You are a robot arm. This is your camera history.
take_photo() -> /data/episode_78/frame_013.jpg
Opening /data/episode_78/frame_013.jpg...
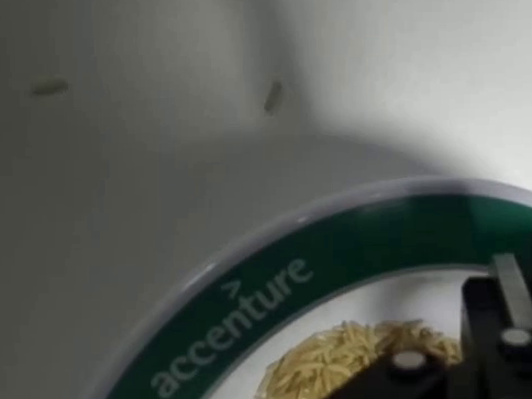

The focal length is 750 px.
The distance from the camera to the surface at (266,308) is 6 inches.
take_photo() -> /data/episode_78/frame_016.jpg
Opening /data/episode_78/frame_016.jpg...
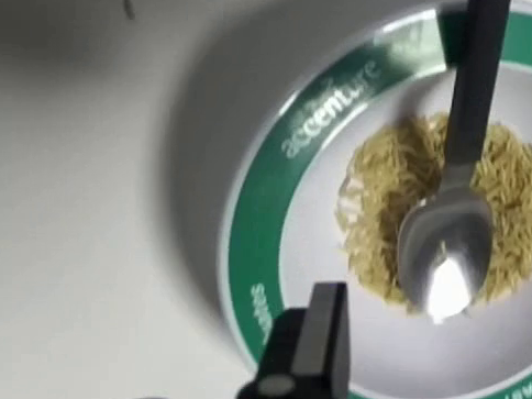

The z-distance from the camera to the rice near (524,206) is 11 inches.
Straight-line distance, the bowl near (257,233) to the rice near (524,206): 4 inches.
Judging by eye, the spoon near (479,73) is 9 inches from the camera.
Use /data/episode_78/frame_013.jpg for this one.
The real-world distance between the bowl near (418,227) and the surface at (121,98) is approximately 3 inches.
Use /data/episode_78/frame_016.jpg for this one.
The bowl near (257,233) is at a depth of 9 inches.
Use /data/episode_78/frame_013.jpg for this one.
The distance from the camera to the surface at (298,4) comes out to 8 inches.
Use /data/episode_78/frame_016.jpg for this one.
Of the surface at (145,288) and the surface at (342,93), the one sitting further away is the surface at (145,288).
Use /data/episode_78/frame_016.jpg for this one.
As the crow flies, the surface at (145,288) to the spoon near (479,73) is 6 inches.
